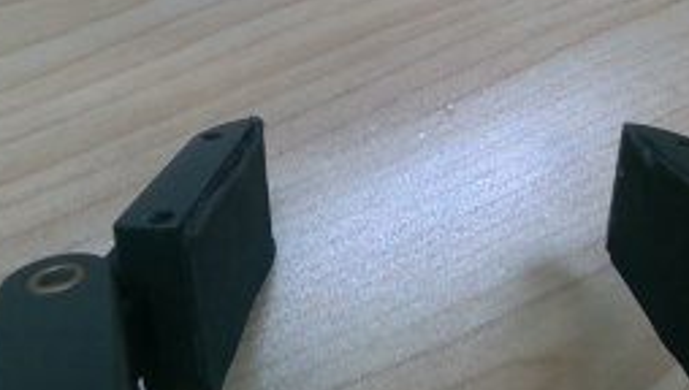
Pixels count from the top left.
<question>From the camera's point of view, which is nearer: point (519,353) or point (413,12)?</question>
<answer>Point (519,353).</answer>
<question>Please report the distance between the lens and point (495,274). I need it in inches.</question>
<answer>Approx. 4.3 inches.</answer>
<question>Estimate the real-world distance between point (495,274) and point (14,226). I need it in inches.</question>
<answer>Approx. 3.4 inches.</answer>
